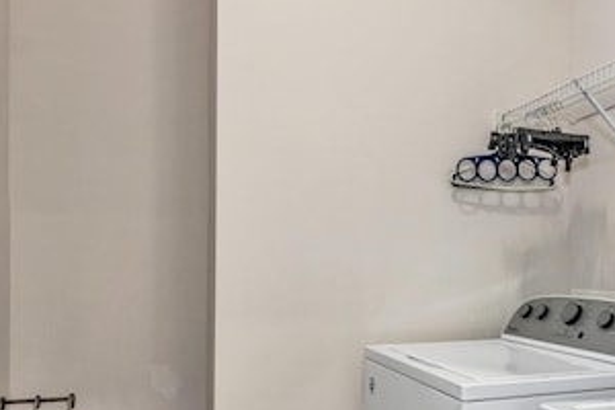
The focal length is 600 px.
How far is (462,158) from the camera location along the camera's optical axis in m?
2.08

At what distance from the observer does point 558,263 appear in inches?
83.6

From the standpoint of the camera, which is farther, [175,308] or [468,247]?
[175,308]

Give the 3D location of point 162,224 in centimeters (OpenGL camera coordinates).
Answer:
(-58, -10, -260)

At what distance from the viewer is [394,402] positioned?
5.11ft

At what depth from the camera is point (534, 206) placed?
83.8 inches

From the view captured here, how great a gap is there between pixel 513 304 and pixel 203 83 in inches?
61.8

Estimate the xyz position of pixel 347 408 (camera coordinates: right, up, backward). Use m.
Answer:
(0.13, -0.67, -1.90)

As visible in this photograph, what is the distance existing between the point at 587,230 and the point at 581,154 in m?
0.30

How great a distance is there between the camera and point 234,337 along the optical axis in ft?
6.14

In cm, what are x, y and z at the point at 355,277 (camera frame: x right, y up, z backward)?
(17, -25, -196)

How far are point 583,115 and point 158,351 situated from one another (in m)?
1.90

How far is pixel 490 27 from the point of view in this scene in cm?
218

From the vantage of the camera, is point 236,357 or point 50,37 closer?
point 236,357

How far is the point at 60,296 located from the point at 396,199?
1399 mm

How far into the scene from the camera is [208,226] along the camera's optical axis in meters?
2.45

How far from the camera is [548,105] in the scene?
1935 mm

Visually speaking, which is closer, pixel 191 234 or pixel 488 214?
pixel 488 214

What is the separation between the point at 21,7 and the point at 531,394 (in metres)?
2.38

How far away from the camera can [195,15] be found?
2.72 metres

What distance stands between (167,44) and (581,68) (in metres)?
1.65
